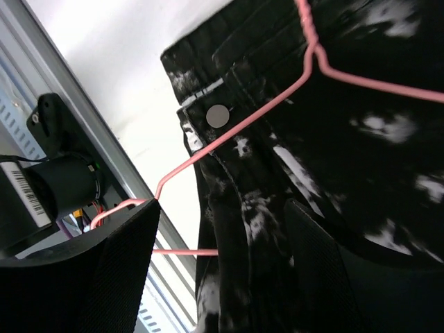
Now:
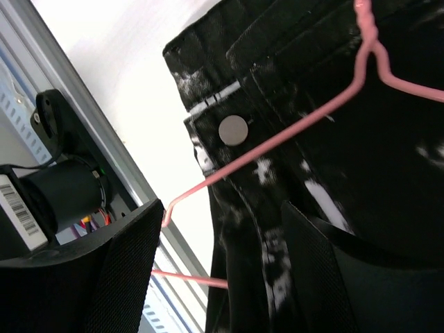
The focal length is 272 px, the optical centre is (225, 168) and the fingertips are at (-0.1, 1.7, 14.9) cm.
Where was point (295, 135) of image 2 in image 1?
[264, 114]
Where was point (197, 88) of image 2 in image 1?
[188, 84]
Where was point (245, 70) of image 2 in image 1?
[227, 68]
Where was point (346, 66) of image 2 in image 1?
[298, 64]
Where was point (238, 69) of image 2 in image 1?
[221, 68]
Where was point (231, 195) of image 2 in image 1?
[216, 169]
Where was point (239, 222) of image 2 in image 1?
[223, 190]
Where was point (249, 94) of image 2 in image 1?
[230, 86]
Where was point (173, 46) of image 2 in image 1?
[170, 51]
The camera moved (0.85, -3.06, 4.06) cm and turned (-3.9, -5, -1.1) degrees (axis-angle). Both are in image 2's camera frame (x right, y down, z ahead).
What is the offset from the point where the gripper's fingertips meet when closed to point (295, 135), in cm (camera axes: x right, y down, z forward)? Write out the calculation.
Match in image 1: (264, 114)
Lens distortion: small
With the camera's turn undone = (264, 114) rotated by (3.9, 5, 1.1) degrees = (291, 94)
Disparity in y = 94 - 135 = -41 px
Pixels from centre = 94 - 168 = -74 px
Depth = (focal length * move down - pixels from centre * move ahead) / disparity = (272 * (-3.06) - (-74) * 4.06) / (-41) = (-832.32 - (-300.44)) / (-41) = -531.88 / (-41) = 13.0 cm
Right of the camera = (x - centre x) * depth / focal length = (295 - 225) * 13.0 / 272 = 3.3 cm
Down from the camera = (y - centre y) * depth / focal length = (135 - 168) * 13.0 / 272 = -1.6 cm
From the fingertips = (right, down, depth) - fingertips = (3.3, -1.6, 13.0) - (-0.1, 1.7, 14.9) = (3.4, -3.3, -1.9) cm
Would the fingertips close on that exact spot? no
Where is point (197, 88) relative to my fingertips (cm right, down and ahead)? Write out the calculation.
Match in image 1: (188, 84)
Lens distortion: small
With the camera's turn undone = (188, 84) rotated by (3.9, 5, 1.1) degrees = (213, 64)
Disparity in y = 64 - 88 = -24 px
Pixels from centre = 64 - 168 = -104 px
Depth = (focal length * move down - pixels from centre * move ahead) / disparity = (272 * (-3.06) - (-104) * 4.06) / (-24) = (-832.32 - (-422.24)) / (-24) = -410.08 / (-24) = 17.1 cm
Right of the camera = (x - centre x) * depth / focal length = (197 - 225) * 17.1 / 272 = -1.8 cm
Down from the camera = (y - centre y) * depth / focal length = (88 - 168) * 17.1 / 272 = -5.0 cm
From the fingertips = (right, down, depth) - fingertips = (-1.8, -5.0, 17.1) - (-0.1, 1.7, 14.9) = (-1.7, -6.7, 2.2) cm
Would the fingertips close on that exact spot? no
